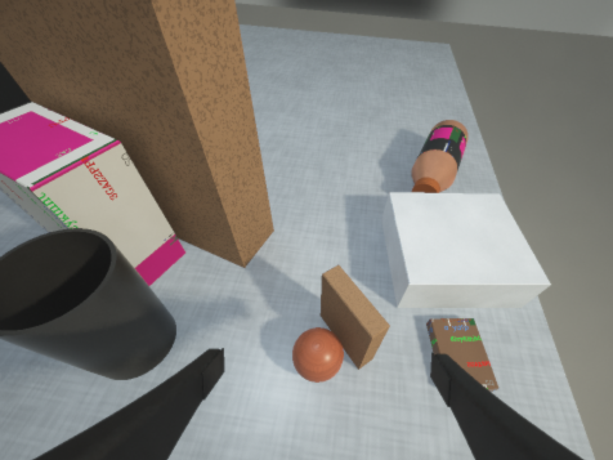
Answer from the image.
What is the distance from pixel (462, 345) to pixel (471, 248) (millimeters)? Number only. 86
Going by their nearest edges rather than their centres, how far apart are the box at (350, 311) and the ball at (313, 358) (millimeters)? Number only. 4
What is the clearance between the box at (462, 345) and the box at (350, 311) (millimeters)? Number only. 53
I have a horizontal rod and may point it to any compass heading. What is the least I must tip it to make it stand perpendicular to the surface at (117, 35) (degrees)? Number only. 0
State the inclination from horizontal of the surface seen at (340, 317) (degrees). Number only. 90
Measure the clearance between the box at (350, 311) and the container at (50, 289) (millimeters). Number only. 122
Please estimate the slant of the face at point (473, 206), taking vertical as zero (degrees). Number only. 90
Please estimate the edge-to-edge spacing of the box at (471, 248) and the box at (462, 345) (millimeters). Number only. 15
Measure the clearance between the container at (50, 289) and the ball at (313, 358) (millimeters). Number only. 102
